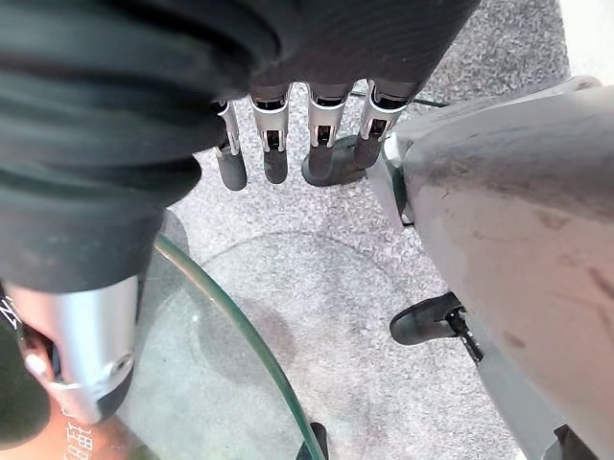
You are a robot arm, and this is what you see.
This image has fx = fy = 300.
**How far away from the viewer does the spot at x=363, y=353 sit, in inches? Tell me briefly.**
The spot at x=363, y=353 is at a depth of 24.9 inches.

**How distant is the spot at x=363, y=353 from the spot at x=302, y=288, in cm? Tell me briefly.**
From the spot at x=302, y=288 to the spot at x=363, y=353 it is 18.8 centimeters.

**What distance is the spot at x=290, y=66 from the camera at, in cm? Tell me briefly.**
The spot at x=290, y=66 sits 7.1 centimeters from the camera.

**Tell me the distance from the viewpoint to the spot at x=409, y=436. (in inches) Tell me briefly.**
Measured from the camera, the spot at x=409, y=436 is 26.9 inches away.

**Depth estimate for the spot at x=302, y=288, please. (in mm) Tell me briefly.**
The distance from the camera to the spot at x=302, y=288 is 607 millimeters.

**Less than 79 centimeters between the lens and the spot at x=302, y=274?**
Yes.

